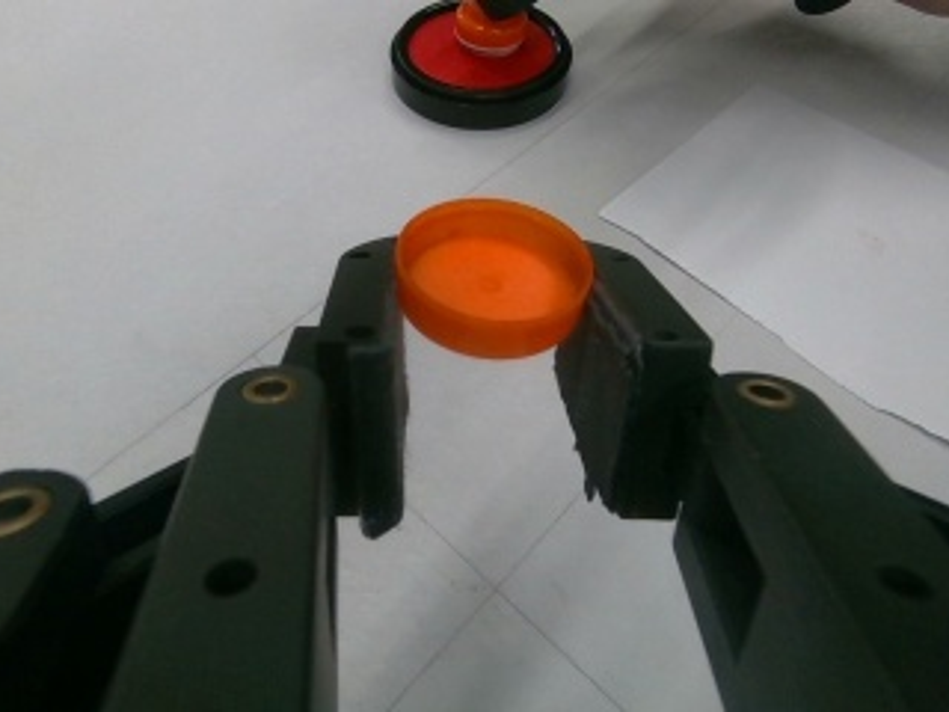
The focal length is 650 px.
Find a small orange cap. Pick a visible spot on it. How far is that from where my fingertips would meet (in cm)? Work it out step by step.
Where the fingertips would meet: pixel (467, 328), depth ≈ 10.8 cm
Small orange cap: pixel (493, 277), depth ≈ 10.5 cm
Ahead = object depth - fingertip depth = 10.5 - 10.8 = -0.3 cm
Right of the fingertips ≈ 0.4 cm
Down from the fingertips ≈ -0.8 cm
Total distance = √(ahead² + right² + down²) = √((-0.3)² + 0.4² + (-0.8)²) = 0.9 cm
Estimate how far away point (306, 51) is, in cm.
26.5
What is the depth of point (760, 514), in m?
0.065
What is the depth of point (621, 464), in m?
0.088
